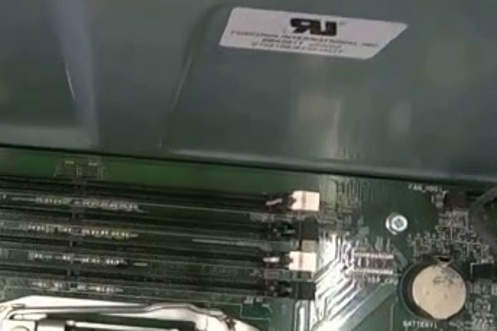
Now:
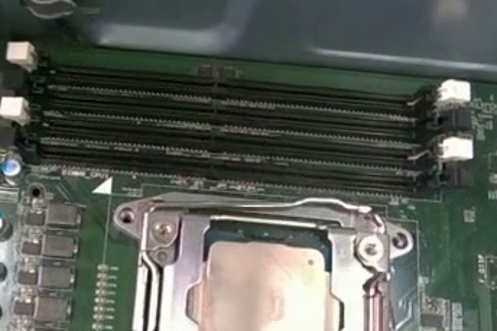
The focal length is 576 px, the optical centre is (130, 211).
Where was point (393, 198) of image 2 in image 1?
[248, 297]
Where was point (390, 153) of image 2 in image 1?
[246, 255]
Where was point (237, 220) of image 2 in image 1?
[91, 327]
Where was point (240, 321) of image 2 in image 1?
out of view
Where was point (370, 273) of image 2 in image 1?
out of view
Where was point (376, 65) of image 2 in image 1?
[238, 162]
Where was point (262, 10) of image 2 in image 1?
[109, 128]
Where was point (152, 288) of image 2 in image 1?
out of view
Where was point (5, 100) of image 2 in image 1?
out of view
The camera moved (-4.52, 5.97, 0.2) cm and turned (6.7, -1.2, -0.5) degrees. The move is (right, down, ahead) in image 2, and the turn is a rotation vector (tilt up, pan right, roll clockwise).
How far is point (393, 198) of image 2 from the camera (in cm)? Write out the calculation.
Match in image 1: (248, 297)
Lens distortion: small
Corrected for the turn = (248, 297) rotated by (-6.7, 1.2, 0.5) degrees = (263, 369)
Shift in y = 369 − 198 = 171 px
Pixels from centre = 369 − 211 = 158 px
Depth = (focal length × move down − pixels from centre × move ahead) / shift = (576 × 5.97 − 158 × 0.2) / 171 = (3438.72 − 31.6) / 171 = 3407.12 / 171 = 19.9 cm
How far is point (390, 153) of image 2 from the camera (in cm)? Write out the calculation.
Match in image 1: (246, 255)
Lens distortion: small
Corrected for the turn = (246, 255) rotated by (-6.7, 1.2, 0.5) degrees = (260, 325)
Shift in y = 325 − 153 = 172 px
Pixels from centre = 325 − 211 = 114 px
Depth = (focal length × move down − pixels from centre × move ahead) / shift = (576 × 5.97 − 114 × 0.2) / 172 = (3438.72 − 22.8) / 172 = 3415.92 / 172 = 19.9 cm
